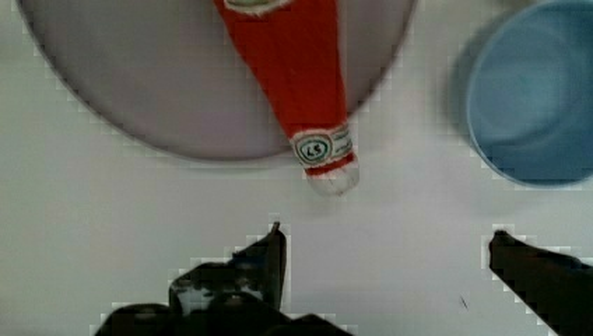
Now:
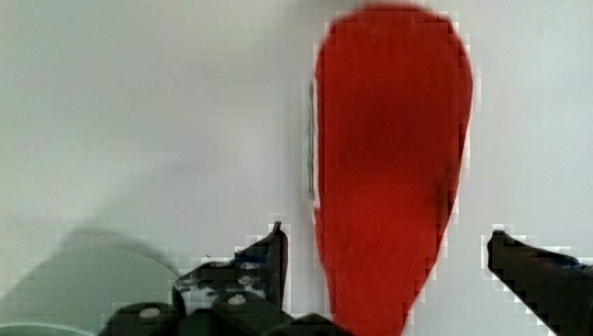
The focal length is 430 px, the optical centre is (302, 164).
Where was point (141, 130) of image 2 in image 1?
out of view
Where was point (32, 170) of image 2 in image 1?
out of view
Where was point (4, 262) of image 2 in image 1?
out of view
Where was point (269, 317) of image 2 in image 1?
on the gripper
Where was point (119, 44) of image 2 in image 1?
out of view
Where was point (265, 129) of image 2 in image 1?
out of view
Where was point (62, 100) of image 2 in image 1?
out of view
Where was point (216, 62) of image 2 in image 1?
out of view
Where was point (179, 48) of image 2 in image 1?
out of view
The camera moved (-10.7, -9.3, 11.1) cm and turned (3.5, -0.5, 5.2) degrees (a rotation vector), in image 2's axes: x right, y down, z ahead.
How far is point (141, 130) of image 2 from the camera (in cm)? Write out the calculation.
Same point in image 1: out of view, so can't triangulate
Depth: about 22.3 cm
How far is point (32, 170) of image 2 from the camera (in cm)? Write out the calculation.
Same point in image 1: out of view, so can't triangulate
Depth: about 22.4 cm
